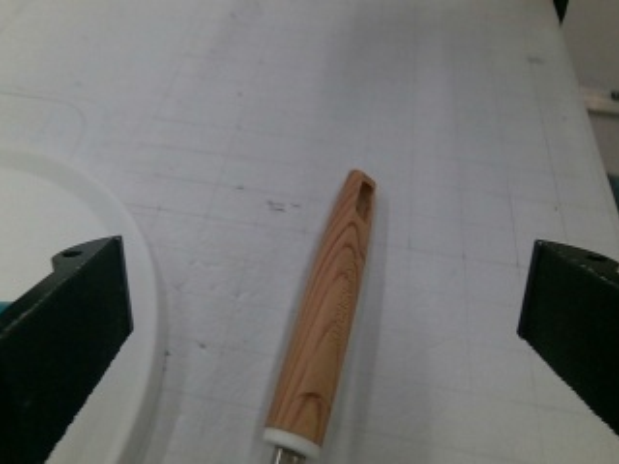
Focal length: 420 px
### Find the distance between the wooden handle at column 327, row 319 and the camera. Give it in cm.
roughly 14.9 cm

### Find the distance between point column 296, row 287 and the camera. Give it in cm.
roughly 17.8 cm

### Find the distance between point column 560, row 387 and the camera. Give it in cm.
roughly 16.3 cm

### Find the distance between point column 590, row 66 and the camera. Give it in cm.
roughly 126.7 cm

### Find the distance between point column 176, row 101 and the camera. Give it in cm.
roughly 23.5 cm

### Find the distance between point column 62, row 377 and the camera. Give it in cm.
roughly 6.7 cm

